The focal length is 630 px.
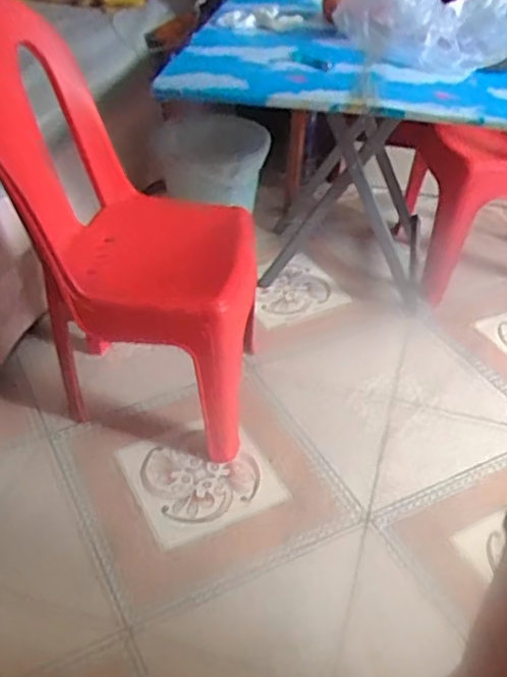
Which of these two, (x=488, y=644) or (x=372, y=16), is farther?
(x=372, y=16)

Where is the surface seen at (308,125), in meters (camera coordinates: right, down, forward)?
(0.152, -0.575, 1.812)

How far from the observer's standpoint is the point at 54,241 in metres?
1.129

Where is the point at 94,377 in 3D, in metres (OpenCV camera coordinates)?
(-0.338, 0.085, 1.340)

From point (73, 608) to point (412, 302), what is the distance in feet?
3.245

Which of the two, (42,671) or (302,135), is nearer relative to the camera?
(42,671)

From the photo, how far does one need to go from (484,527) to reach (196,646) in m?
0.500

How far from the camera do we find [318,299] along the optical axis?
150.8cm

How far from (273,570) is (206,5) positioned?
1.735 meters

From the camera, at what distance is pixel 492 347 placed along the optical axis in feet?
4.709

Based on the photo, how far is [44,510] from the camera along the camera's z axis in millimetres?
1065

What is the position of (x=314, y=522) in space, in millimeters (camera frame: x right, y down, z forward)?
(102, 311, 1036)

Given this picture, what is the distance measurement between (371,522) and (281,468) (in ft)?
0.619

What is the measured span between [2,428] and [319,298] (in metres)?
0.757

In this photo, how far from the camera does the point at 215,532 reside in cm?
101.5

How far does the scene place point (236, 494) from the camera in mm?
1074

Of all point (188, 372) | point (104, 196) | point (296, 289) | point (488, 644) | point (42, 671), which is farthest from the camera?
point (296, 289)

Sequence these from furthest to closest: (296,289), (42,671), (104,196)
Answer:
1. (296,289)
2. (104,196)
3. (42,671)

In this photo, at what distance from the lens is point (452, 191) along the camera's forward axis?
61.46 inches

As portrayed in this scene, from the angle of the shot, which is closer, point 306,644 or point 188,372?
point 306,644

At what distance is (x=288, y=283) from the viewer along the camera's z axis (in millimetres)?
1583

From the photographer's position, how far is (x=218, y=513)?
1.047 meters

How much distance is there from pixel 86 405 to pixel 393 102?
748 mm
